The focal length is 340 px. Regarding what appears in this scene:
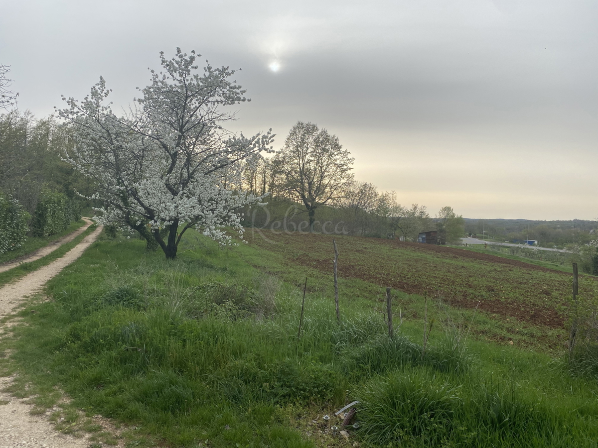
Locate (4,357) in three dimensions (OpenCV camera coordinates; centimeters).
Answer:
(-456, 207, 528)

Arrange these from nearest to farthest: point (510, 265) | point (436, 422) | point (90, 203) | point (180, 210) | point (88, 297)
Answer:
point (436, 422), point (88, 297), point (180, 210), point (510, 265), point (90, 203)

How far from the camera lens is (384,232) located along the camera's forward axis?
4697 centimetres

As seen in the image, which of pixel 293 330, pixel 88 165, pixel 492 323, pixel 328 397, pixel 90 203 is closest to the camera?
pixel 328 397

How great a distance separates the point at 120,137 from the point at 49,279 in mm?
5726

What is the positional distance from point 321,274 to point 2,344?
10.9 m

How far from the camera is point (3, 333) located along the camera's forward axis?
20.4 feet

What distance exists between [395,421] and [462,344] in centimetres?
198

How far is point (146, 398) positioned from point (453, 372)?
3.82 meters

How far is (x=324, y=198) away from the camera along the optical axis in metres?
42.2

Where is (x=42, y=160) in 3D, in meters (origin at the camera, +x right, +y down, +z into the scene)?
(-22.13, -5.52, 29.33)

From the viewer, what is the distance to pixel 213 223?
12.8 m

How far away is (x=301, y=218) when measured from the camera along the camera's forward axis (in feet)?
148

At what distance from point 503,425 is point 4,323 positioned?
28.0ft

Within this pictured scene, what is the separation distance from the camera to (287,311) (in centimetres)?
680

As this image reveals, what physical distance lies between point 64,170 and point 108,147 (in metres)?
27.2

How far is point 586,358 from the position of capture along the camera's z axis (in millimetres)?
4820

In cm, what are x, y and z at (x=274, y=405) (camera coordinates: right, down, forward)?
(-28, 210, 393)

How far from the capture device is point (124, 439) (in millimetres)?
3477

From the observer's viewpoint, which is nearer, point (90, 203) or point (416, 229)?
point (90, 203)

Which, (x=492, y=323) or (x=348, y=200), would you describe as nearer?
(x=492, y=323)

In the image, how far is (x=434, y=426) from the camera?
3275mm

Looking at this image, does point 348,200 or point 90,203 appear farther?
point 348,200
